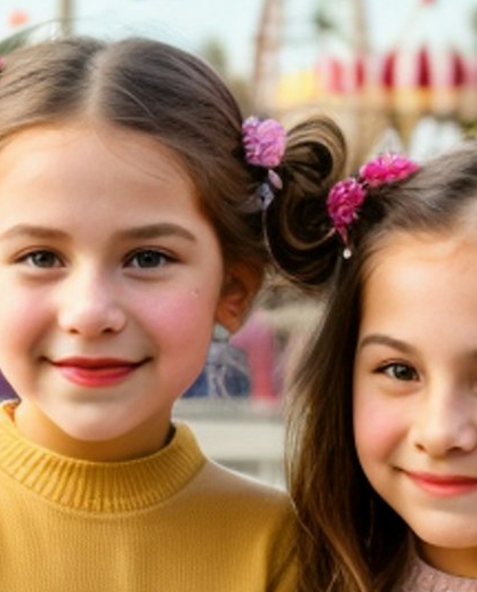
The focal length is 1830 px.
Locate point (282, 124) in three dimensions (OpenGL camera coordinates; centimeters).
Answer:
(5, 18, -190)

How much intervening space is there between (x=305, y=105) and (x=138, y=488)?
0.55m

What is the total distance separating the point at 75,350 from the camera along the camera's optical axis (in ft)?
5.42

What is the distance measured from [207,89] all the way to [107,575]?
49 cm

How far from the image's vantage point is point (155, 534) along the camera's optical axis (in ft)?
5.78

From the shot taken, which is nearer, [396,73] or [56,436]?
[56,436]

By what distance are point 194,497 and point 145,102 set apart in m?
0.39

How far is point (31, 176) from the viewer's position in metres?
1.69

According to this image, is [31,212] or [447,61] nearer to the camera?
[31,212]

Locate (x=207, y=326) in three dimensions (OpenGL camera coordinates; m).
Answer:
(-0.03, -0.03, -1.73)

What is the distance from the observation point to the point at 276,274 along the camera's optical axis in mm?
1916

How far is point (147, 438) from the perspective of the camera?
180cm

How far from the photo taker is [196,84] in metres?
1.80

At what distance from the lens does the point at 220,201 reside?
1.77 m

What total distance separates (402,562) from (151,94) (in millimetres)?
537

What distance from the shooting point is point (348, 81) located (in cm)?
2015

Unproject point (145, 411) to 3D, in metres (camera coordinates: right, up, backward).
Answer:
(-0.09, -0.11, -1.68)

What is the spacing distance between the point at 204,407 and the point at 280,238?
16.5 ft

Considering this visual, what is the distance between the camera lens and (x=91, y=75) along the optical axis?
5.73 feet

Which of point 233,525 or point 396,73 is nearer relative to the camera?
point 233,525

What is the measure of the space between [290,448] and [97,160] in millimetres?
414
